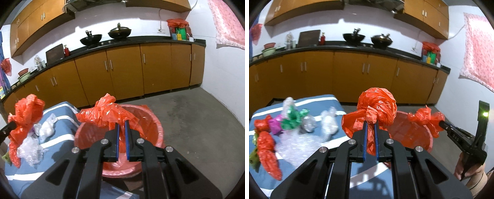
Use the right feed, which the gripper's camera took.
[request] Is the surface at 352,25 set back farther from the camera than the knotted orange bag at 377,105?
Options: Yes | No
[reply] Yes
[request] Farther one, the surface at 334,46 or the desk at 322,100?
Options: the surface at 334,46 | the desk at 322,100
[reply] the surface at 334,46
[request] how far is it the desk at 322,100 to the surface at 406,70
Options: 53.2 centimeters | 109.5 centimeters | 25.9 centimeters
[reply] 109.5 centimeters
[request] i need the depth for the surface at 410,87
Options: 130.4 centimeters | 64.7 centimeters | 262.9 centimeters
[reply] 130.4 centimeters
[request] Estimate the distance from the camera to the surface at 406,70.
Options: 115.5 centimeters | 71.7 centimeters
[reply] 115.5 centimeters
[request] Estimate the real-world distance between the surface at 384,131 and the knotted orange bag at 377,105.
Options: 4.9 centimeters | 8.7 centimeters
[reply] 4.9 centimeters
